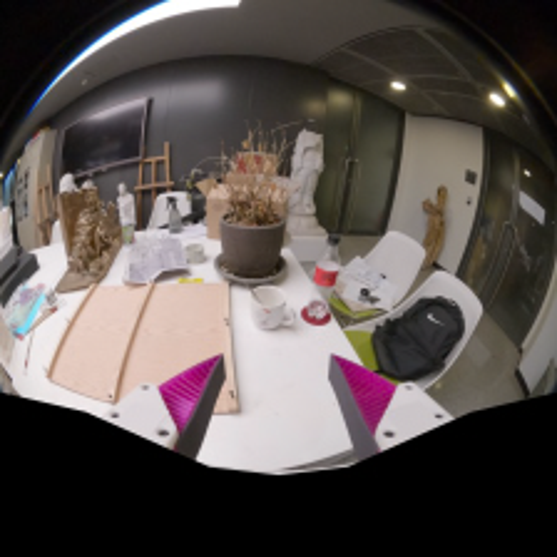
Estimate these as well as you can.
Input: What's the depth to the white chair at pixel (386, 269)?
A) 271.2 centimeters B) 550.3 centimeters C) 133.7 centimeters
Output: C
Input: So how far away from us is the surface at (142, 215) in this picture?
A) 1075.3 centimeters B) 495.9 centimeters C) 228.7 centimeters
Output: C
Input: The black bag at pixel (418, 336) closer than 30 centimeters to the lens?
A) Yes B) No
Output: B
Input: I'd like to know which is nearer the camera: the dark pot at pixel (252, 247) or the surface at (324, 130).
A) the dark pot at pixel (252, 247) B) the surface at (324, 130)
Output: A
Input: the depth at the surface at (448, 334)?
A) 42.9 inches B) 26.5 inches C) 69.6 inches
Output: B
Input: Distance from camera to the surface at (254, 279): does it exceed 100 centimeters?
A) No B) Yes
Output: A
